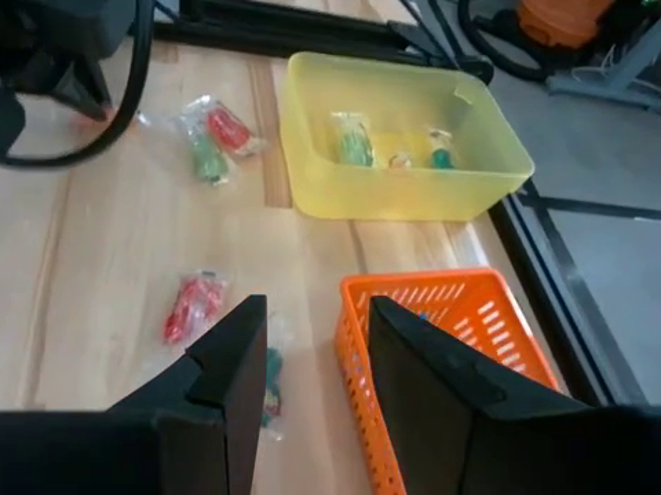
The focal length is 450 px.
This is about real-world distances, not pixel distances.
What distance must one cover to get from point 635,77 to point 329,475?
121.89 inches

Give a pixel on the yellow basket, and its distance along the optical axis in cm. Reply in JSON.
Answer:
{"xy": [400, 138], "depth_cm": 44.4}

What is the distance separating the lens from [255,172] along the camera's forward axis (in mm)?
361

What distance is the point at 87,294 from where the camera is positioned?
26.1cm

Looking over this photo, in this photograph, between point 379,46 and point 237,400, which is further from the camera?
point 379,46

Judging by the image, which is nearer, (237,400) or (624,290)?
(237,400)

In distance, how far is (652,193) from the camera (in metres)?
2.17

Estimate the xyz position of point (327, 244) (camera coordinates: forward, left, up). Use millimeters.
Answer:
(343, 4, 3)

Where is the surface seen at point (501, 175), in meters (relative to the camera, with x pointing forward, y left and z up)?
(0.349, -0.127, 0.054)

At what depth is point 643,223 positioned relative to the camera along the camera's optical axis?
6.598ft

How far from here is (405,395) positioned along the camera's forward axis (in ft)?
0.28

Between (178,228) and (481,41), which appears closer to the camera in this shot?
(178,228)

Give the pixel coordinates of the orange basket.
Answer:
[452,323]

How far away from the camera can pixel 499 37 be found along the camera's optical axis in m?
2.66

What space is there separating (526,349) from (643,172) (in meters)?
2.44

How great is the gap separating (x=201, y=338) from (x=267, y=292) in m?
0.23

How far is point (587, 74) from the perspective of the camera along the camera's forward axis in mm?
2606

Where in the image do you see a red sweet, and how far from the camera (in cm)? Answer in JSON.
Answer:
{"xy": [192, 305], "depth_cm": 27.0}

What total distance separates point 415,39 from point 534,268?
305mm

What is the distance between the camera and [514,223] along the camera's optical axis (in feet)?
1.30
